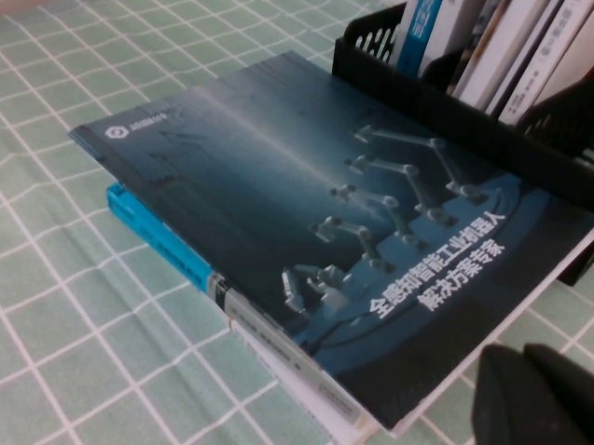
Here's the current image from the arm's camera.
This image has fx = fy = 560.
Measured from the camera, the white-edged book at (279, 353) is 347 mm away.
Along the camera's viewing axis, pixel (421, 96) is 482 mm out.
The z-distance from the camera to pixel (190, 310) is 411 mm.
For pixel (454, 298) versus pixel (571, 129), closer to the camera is pixel (454, 298).
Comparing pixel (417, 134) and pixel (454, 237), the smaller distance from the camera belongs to pixel (454, 237).
